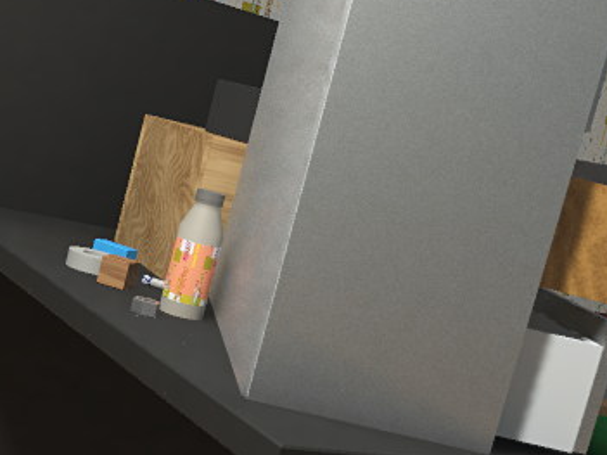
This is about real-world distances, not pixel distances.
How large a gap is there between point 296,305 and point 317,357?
4.6cm

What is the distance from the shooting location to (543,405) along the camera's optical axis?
1.011 meters

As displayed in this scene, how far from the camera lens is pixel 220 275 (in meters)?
1.348

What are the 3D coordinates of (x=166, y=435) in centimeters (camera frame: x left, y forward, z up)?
(22.4, 195.5, -34.0)

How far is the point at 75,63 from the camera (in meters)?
1.749

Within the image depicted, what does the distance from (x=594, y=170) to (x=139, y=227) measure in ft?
2.167

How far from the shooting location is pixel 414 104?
94.5 cm

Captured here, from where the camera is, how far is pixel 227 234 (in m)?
1.385

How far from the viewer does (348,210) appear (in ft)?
3.109

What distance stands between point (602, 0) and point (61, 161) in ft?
3.304

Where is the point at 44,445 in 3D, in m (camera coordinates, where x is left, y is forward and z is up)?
(0.403, 1.845, -0.339)

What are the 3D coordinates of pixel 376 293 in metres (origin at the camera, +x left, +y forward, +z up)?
(-0.058, 0.958, -0.052)

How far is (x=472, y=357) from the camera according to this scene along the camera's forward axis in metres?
0.975

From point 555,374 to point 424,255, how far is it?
0.160 metres

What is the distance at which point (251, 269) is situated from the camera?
3.596ft

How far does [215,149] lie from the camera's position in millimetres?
1414
